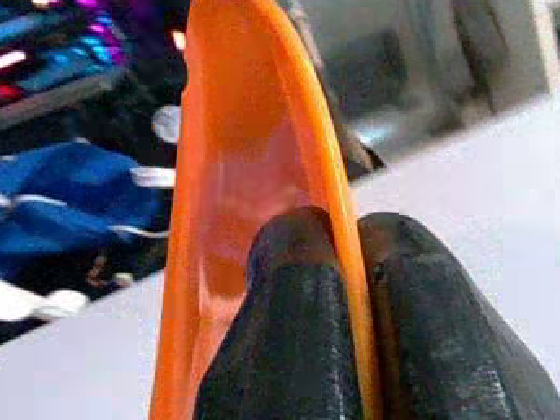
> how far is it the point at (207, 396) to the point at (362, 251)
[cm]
about 2.6 cm
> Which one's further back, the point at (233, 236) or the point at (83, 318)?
the point at (83, 318)
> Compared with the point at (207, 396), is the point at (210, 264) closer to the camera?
no
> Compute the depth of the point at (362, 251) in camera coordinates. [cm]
about 7.9 cm
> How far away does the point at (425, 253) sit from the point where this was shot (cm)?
about 7.5 cm
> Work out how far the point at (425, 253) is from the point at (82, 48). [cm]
about 104.9 cm
